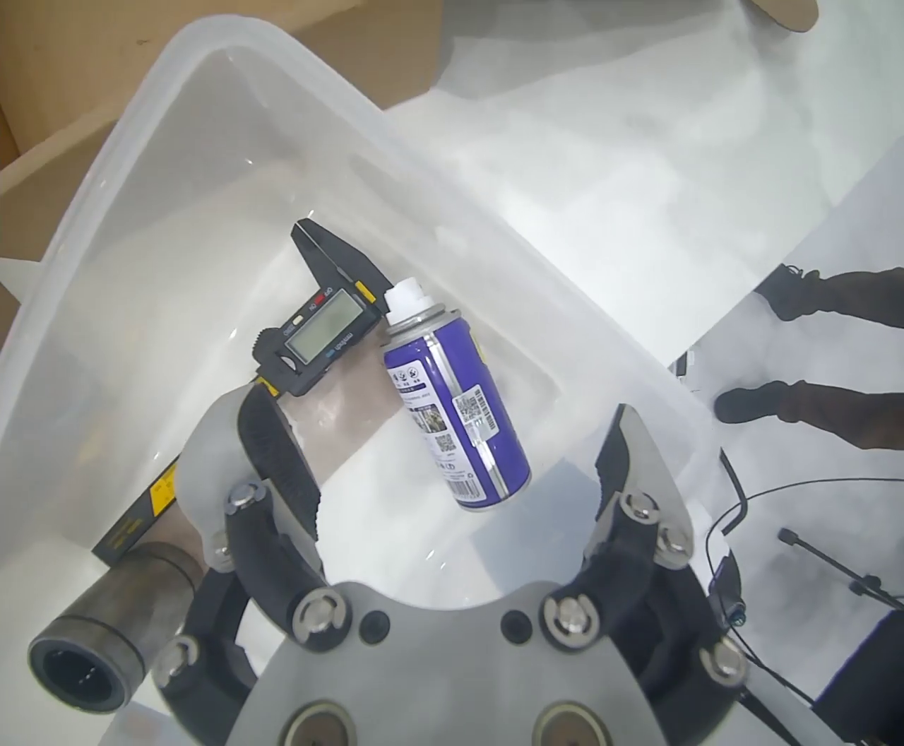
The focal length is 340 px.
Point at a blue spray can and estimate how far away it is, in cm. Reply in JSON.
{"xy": [453, 408], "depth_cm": 14.9}
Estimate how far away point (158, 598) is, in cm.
16.7
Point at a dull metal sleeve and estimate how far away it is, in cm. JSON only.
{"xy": [121, 613], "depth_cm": 14.7}
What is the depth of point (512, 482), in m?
0.16
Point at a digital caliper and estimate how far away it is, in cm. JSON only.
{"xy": [323, 341], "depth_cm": 16.6}
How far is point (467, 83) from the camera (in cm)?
16.6
